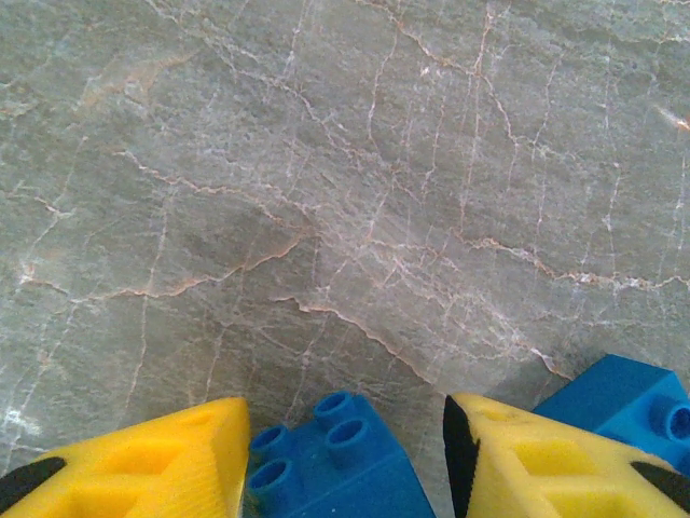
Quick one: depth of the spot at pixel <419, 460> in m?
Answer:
0.108 meters
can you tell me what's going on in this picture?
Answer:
two yellow gripper fingers are reaching over a grey, veined stone-like surface, with one blue toy brick between them and another off to the right.
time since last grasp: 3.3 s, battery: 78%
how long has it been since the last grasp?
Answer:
it's been 3.3 seconds since the last grasp.
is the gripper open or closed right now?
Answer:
open
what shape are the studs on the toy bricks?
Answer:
round, hollow cylinders
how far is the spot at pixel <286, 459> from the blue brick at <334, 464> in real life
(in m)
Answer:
0.010 meters
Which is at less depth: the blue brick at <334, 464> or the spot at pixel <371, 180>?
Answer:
the blue brick at <334, 464>
